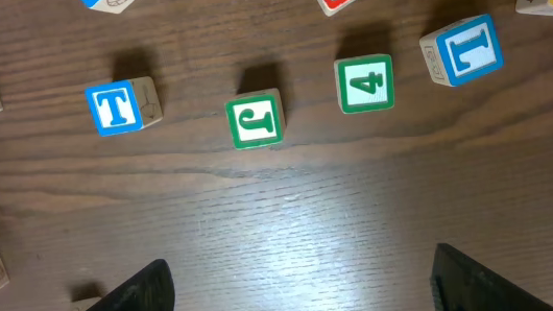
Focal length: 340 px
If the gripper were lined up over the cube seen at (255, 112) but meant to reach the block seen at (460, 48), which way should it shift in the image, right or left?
Right.
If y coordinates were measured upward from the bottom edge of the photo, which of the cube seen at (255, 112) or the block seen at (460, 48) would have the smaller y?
The cube.
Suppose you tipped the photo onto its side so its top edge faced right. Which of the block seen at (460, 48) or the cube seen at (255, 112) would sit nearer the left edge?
The cube.
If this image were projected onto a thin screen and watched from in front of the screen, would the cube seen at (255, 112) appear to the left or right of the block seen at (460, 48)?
Left.
